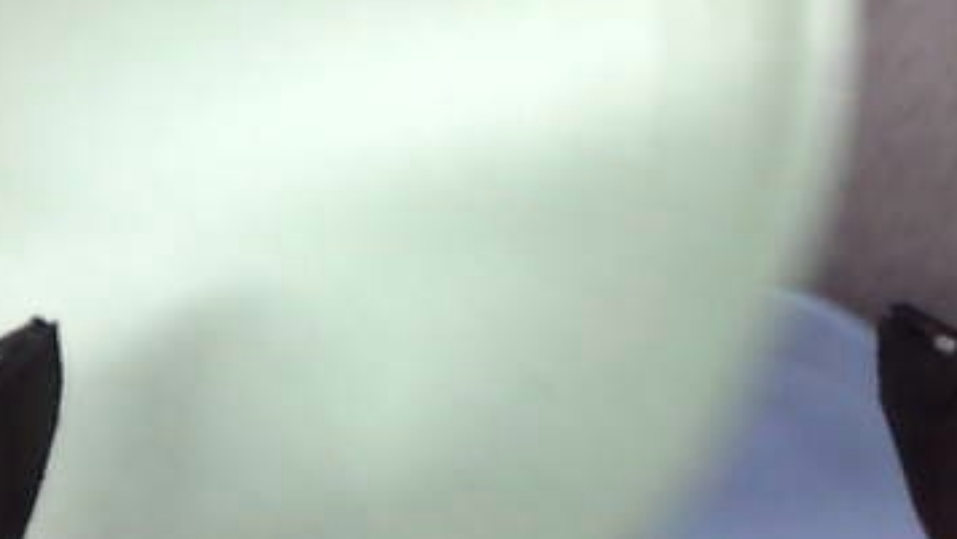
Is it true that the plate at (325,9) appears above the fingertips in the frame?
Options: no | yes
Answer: yes
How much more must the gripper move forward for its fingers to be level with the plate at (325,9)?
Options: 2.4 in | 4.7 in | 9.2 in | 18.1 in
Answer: 2.4 in
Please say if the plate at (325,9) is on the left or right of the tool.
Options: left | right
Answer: left
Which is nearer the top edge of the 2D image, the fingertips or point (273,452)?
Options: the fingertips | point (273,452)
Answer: the fingertips
